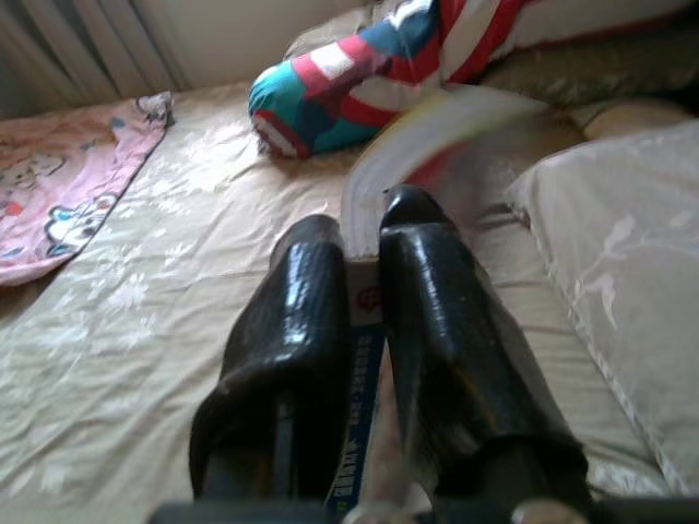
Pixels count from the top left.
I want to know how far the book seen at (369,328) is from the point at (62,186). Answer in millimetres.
Around 1169 millimetres.

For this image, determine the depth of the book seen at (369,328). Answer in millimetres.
Around 86 millimetres.

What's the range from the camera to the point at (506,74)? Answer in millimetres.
Around 808 millimetres.

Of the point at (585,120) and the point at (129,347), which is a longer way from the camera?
The point at (585,120).

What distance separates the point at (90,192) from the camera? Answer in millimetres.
Around 976 millimetres.

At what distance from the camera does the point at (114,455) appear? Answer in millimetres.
Around 501 millimetres.

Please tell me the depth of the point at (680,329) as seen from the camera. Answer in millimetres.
Around 386 millimetres.

